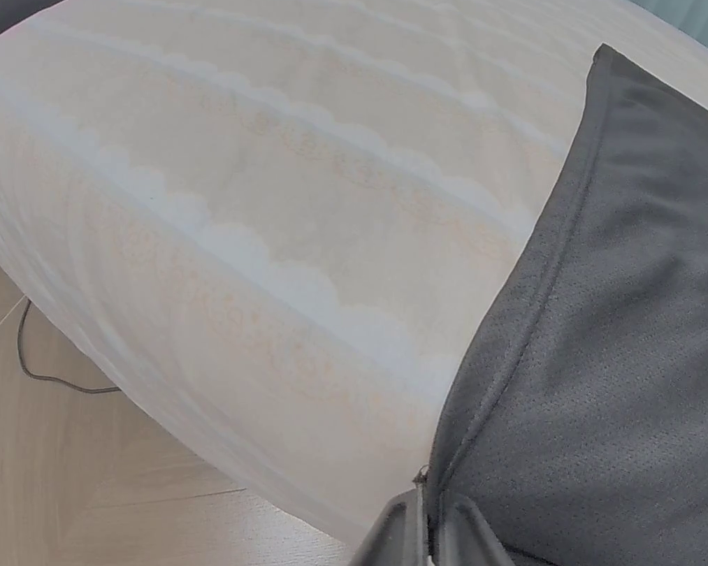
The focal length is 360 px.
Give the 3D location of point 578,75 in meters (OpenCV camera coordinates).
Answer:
(0.174, -0.176, 0.238)

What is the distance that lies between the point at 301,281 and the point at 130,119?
13.3cm

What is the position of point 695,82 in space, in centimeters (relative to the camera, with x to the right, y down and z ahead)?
(43.8, -29.0, 31.7)

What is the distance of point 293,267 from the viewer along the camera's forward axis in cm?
12.0

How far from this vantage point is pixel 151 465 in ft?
1.477

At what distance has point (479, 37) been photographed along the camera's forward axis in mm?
253

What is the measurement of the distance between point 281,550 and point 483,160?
491mm

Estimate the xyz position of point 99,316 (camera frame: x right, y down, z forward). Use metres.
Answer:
(-0.112, 0.012, 0.147)

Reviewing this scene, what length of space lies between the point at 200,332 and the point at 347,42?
207 millimetres

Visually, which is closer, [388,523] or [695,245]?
[388,523]

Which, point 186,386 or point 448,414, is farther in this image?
point 186,386

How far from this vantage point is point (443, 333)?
0.357 feet

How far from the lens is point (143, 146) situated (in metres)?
0.152

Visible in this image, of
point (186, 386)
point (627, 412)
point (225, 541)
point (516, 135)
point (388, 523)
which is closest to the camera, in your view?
point (388, 523)

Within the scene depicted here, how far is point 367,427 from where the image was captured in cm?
9.8

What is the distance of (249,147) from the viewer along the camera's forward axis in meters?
0.152

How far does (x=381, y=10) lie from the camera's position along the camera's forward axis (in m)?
0.265

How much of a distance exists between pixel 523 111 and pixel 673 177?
102mm

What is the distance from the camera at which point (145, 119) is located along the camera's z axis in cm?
16.3

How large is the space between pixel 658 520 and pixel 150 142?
0.812 ft

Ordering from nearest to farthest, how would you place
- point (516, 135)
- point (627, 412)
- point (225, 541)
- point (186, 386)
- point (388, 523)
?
point (388, 523) → point (627, 412) → point (186, 386) → point (516, 135) → point (225, 541)

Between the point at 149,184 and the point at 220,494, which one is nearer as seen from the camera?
the point at 149,184

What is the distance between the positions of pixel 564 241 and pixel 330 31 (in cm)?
21.5
